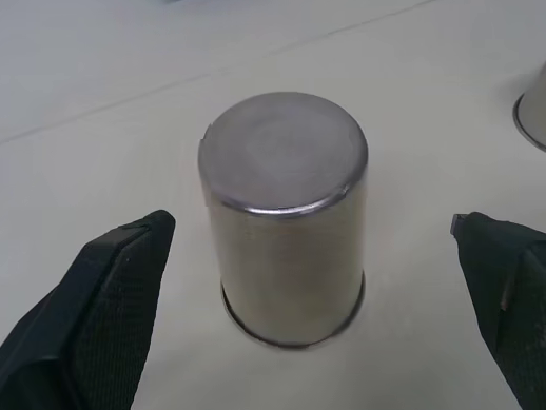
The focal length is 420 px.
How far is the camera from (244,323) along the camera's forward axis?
0.539 feet

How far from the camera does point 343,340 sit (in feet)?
0.534

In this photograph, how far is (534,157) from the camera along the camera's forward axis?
0.220m

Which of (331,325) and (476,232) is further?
(331,325)

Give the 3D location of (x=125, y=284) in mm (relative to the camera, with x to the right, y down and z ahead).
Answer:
(-26, 14, 74)

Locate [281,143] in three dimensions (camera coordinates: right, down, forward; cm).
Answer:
(0.3, -1.7, 11.7)

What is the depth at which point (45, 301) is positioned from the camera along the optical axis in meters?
0.065

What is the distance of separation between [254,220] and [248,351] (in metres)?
0.075

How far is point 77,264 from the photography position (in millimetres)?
71

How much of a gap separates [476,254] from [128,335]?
0.072 m

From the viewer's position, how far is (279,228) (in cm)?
10.8

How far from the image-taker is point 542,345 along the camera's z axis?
0.220 feet

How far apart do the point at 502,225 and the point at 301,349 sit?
0.327ft

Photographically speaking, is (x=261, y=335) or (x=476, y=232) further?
(x=261, y=335)

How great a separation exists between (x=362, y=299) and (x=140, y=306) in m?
0.111

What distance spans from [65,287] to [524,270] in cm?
7.7

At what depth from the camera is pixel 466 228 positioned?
0.096 m

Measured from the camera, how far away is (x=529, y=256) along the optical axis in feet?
0.232

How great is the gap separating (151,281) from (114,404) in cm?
2.5

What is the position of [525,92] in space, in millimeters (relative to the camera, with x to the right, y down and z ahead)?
(146, -65, 234)
